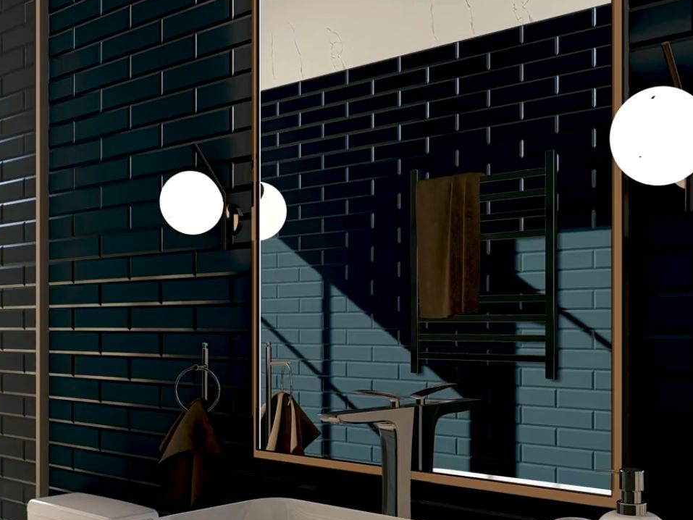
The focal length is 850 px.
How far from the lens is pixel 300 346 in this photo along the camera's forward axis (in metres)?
2.10

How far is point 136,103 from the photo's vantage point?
2639 millimetres

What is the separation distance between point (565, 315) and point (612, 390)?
17 cm

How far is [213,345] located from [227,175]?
0.47 metres

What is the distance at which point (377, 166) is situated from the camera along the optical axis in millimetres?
1932

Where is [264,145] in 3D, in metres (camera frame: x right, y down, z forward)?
(-0.21, -0.29, 2.22)

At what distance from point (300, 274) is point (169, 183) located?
1.74ft

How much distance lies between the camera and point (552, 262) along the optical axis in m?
1.64

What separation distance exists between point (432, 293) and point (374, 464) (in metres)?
0.41

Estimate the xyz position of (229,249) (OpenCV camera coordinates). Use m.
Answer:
(-0.32, -0.03, 2.32)

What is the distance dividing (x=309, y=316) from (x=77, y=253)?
1089 millimetres

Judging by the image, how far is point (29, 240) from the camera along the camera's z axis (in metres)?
2.95

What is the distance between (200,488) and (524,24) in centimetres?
139

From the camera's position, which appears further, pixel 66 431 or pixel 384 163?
pixel 66 431

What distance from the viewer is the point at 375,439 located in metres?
1.91

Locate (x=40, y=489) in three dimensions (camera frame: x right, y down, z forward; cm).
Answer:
(-103, 78, 286)

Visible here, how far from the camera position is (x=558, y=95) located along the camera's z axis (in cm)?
165

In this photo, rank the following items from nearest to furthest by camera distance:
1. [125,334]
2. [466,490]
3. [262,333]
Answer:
[466,490], [262,333], [125,334]

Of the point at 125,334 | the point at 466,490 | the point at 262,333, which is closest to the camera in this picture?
the point at 466,490

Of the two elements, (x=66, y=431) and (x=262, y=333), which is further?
(x=66, y=431)

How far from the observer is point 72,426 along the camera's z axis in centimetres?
280

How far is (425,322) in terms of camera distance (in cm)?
183

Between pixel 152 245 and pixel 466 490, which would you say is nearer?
pixel 466 490
